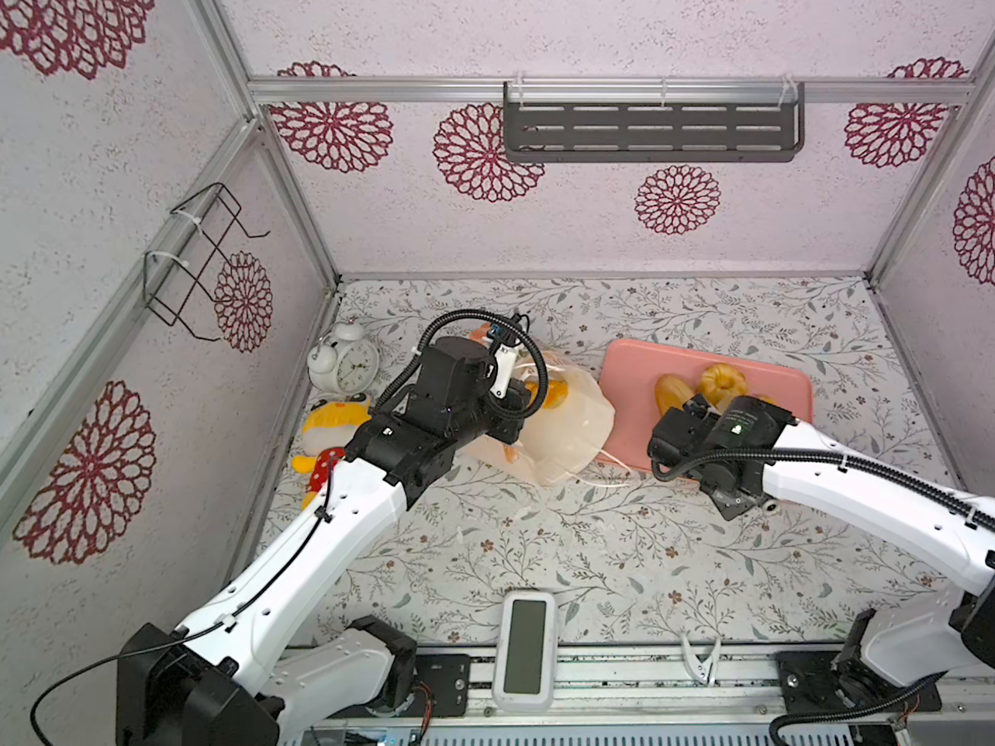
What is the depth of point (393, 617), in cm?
81.4
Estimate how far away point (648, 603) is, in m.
0.827
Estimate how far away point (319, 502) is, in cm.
49.0
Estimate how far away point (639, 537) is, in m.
0.888
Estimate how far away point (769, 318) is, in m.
1.171
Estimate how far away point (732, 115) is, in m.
0.955
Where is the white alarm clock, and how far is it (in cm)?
(347, 364), 99.9 cm
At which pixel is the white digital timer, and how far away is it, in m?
(524, 678), 0.724 m
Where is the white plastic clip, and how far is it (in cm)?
(703, 672), 75.3 cm
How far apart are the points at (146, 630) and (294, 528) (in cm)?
10.9
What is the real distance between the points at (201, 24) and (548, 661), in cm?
101.8
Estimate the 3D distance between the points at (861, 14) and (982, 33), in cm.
19.8
